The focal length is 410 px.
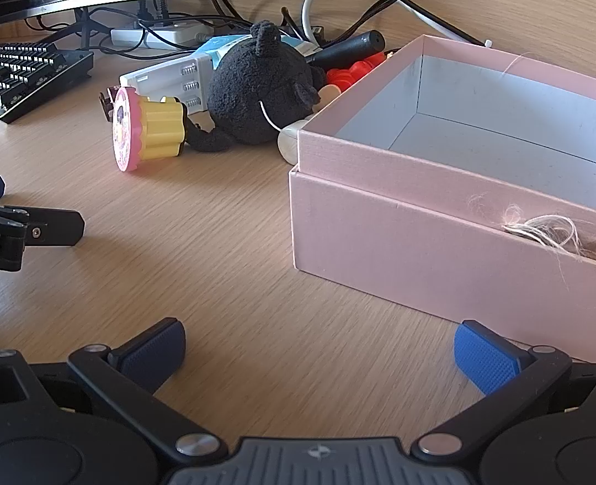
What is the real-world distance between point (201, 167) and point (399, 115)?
0.137 m

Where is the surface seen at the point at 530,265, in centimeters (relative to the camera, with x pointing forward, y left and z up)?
(13.0, -8.2, -0.9)

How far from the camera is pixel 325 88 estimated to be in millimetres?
262

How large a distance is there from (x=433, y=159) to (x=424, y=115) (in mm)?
67

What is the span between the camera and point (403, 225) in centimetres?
14.6

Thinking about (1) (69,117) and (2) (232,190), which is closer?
(2) (232,190)

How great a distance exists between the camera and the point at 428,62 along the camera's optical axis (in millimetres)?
280

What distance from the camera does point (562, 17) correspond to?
0.289 metres

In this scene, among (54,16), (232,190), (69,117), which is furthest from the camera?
(54,16)

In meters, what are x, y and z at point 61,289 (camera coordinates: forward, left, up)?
(0.184, 0.119, -0.024)

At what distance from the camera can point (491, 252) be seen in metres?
0.134

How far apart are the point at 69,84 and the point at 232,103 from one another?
11.86 inches

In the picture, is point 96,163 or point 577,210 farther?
point 96,163

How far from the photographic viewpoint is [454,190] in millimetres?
130

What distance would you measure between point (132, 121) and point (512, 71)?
26.3 centimetres

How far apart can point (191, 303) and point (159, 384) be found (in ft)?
0.212

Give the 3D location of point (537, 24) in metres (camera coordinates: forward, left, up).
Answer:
(0.309, -0.228, 0.209)

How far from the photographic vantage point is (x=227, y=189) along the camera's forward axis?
0.794 ft

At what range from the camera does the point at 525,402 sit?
6.6 centimetres

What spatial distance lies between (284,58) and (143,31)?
391 mm

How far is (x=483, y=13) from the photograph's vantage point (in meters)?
0.336

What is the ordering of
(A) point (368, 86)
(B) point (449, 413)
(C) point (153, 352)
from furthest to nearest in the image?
1. (A) point (368, 86)
2. (B) point (449, 413)
3. (C) point (153, 352)

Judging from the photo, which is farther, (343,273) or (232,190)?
(232,190)
